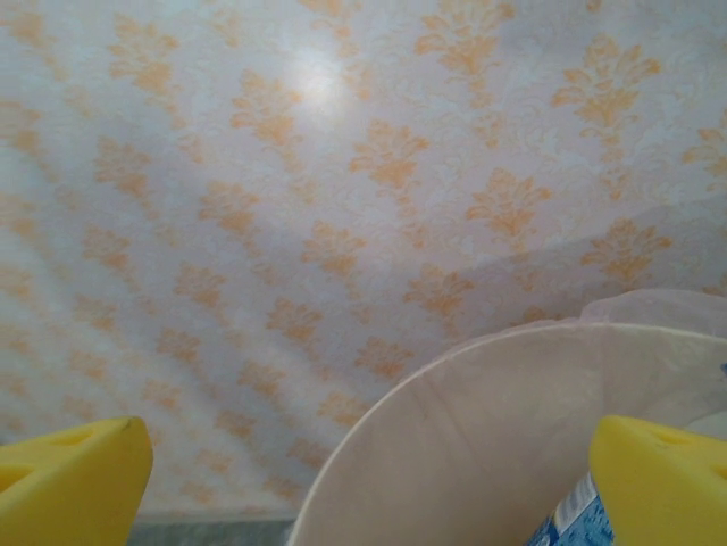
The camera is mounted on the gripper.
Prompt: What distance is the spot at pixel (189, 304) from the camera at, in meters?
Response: About 0.435 m

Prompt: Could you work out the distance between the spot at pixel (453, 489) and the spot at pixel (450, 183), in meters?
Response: About 0.212 m

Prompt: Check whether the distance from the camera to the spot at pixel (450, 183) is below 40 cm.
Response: Yes

